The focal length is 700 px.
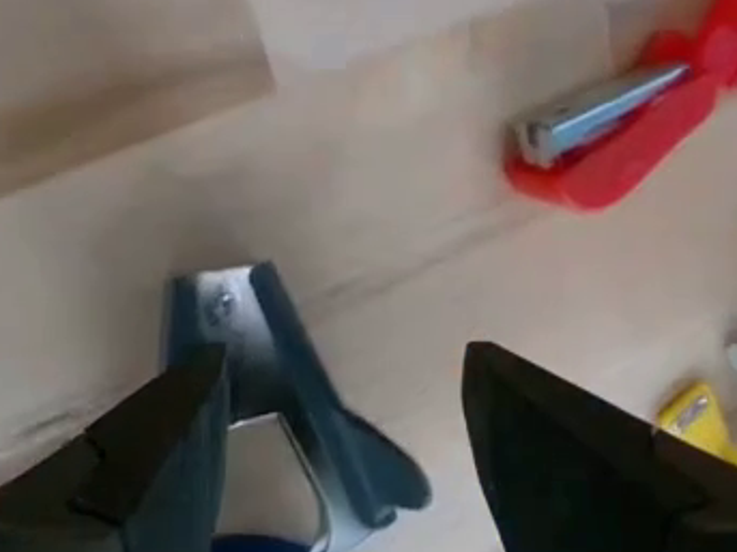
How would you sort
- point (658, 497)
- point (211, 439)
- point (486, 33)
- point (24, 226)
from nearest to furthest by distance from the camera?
point (658, 497) → point (211, 439) → point (24, 226) → point (486, 33)

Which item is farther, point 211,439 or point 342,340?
point 342,340

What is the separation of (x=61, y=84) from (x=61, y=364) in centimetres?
4.8

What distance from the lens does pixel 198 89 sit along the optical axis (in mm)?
114

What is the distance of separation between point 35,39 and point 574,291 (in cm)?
12.1

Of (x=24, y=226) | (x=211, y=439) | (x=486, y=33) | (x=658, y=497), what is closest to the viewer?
(x=658, y=497)

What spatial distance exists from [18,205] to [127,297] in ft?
0.08

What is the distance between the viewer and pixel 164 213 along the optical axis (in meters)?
0.12

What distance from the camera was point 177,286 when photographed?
120 millimetres

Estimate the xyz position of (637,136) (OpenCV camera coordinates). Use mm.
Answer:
(50, -27, 137)

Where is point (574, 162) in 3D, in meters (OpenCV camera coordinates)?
(0.038, -0.022, 0.135)

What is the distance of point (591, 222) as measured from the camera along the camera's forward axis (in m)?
0.16

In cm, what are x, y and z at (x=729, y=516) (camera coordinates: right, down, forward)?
(2.9, 2.0, 6.2)

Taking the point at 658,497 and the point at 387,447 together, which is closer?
the point at 658,497

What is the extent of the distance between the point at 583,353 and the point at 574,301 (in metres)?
0.01

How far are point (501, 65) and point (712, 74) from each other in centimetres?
4.1

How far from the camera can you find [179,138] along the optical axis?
115 mm

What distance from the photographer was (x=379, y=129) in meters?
0.13

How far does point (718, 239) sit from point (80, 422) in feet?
0.49

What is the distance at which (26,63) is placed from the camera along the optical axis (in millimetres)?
102

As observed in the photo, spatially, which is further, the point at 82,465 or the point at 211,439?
the point at 211,439

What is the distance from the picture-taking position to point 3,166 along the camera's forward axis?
10.5 cm

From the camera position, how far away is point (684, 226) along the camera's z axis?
17.1 centimetres
